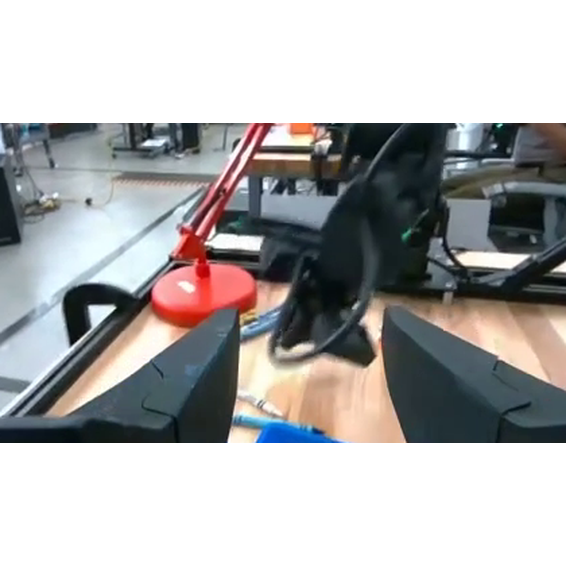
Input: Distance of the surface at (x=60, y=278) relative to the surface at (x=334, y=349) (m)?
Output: 2.65
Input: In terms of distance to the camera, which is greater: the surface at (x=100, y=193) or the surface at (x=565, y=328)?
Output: surface at (x=100, y=193)
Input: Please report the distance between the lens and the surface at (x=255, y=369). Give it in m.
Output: 0.49
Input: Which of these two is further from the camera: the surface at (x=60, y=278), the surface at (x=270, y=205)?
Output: surface at (x=60, y=278)
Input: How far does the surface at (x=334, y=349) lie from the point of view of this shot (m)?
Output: 0.37
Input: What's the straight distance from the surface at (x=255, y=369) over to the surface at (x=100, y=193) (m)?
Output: 4.33
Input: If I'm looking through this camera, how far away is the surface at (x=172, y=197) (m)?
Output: 4.15
